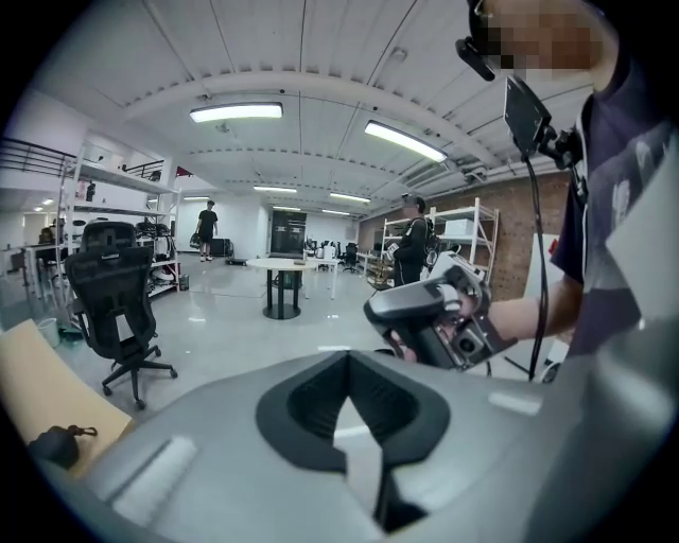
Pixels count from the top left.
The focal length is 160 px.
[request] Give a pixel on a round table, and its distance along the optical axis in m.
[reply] (x=281, y=281), 1.97 m
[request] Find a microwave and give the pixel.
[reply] No microwave visible
